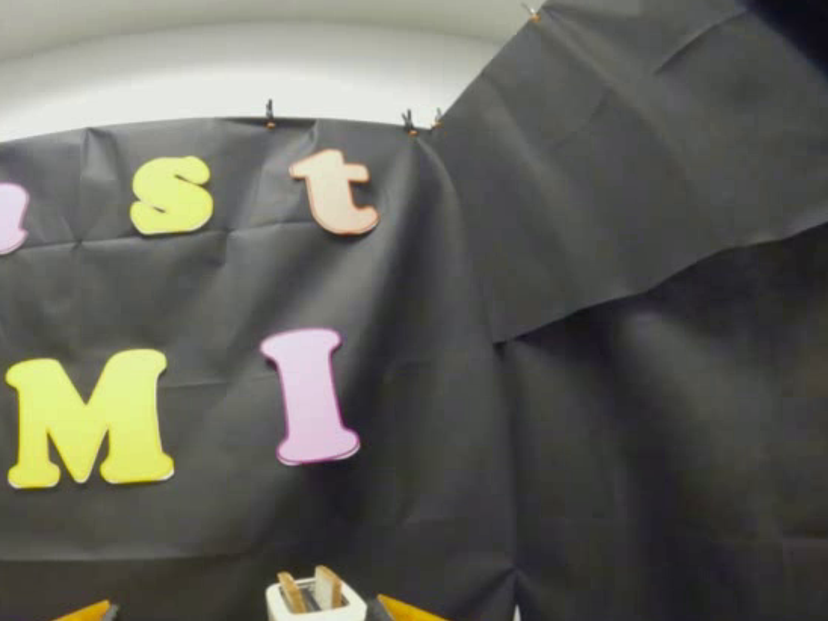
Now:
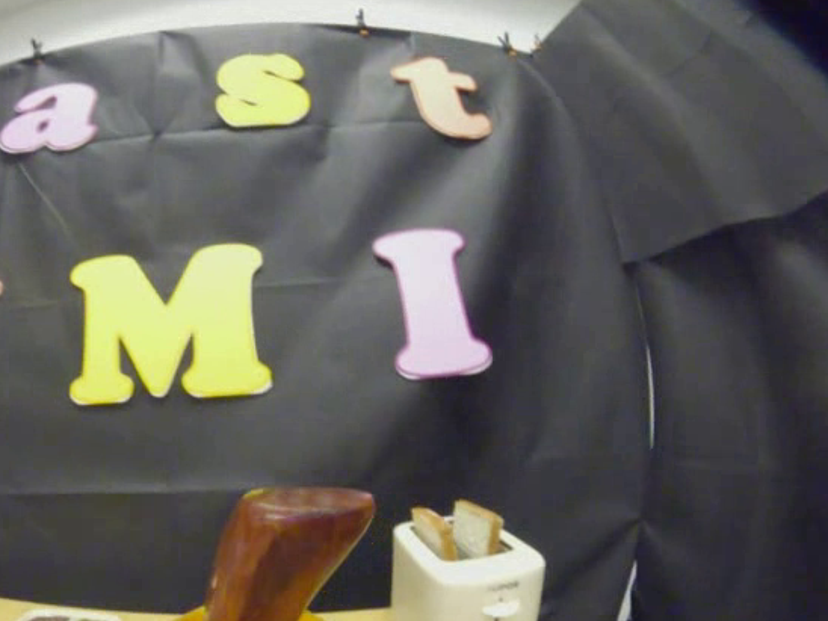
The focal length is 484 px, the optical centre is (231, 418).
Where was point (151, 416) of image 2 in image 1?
[76, 497]
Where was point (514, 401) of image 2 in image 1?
[387, 474]
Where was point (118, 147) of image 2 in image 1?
[45, 254]
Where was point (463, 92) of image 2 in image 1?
[355, 185]
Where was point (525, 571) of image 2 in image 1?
[352, 620]
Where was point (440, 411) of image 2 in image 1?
[316, 490]
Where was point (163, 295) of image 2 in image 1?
[84, 395]
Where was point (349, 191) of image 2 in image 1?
[244, 294]
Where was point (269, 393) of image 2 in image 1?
[172, 479]
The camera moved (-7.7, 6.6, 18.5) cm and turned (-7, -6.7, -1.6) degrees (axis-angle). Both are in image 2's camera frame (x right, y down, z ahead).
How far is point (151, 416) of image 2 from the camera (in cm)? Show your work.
Same point in image 1: (76, 497)
Lens distortion: too large to triangulate
Estimated depth ≈ 87.0 cm
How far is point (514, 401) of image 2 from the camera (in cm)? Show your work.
Same point in image 1: (387, 474)
Lens distortion: too large to triangulate
Estimated depth ≈ 81.6 cm
